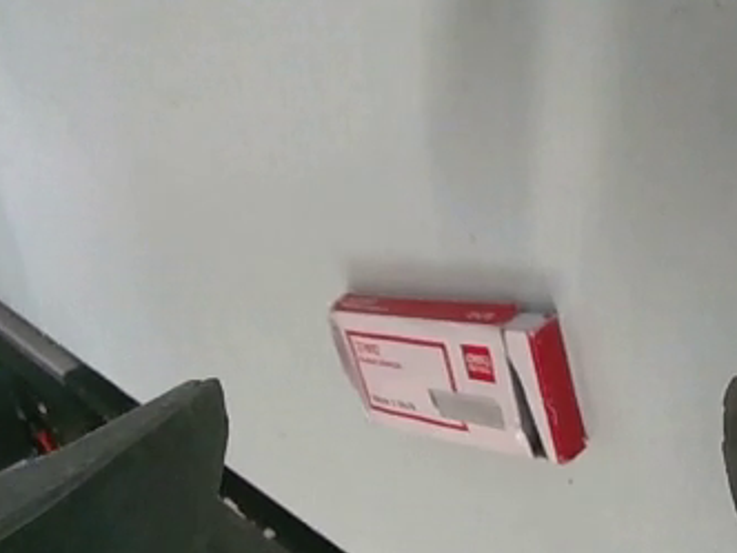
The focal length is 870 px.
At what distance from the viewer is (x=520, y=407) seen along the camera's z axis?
22.4 cm

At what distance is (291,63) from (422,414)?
10.9cm

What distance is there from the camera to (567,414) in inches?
8.68

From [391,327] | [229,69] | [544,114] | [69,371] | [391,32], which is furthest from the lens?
[69,371]

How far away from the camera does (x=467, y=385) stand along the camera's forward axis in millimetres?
237

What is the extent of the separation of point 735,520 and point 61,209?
340 mm

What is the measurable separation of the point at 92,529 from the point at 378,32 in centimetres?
15.7

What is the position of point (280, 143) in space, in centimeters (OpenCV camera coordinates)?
(-2.6, -4.1, 27.7)

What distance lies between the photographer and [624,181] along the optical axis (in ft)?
0.607

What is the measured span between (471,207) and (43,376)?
36.2 centimetres

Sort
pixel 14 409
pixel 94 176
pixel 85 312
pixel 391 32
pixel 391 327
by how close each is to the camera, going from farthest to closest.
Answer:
pixel 14 409, pixel 85 312, pixel 94 176, pixel 391 327, pixel 391 32

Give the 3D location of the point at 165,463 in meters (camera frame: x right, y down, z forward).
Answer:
(-0.028, 0.026, 0.125)

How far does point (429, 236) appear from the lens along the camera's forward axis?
24.0 cm

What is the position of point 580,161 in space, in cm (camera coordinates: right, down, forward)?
(4.8, -2.6, 19.2)

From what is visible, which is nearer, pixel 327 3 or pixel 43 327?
pixel 327 3

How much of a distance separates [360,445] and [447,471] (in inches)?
1.67

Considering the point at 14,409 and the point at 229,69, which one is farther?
the point at 14,409

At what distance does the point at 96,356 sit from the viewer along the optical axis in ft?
1.554

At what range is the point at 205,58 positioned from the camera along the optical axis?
29.2 centimetres

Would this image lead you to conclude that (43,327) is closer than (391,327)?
No

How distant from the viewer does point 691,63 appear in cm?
16.3

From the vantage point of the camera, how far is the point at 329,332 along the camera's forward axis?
29.8cm

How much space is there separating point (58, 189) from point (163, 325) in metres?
0.086
